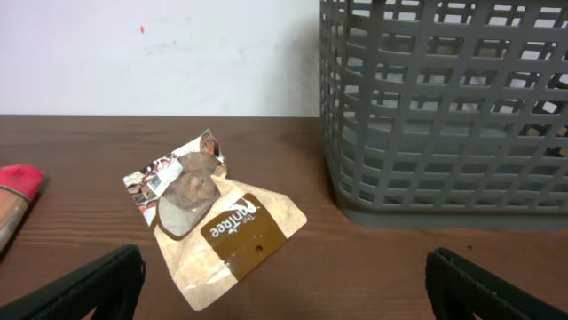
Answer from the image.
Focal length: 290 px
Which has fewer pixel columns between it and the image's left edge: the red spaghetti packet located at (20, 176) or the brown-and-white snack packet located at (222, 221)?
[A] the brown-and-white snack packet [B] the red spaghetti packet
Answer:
[B] the red spaghetti packet
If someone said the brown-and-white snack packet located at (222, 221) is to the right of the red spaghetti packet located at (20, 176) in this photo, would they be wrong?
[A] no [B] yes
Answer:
[A] no
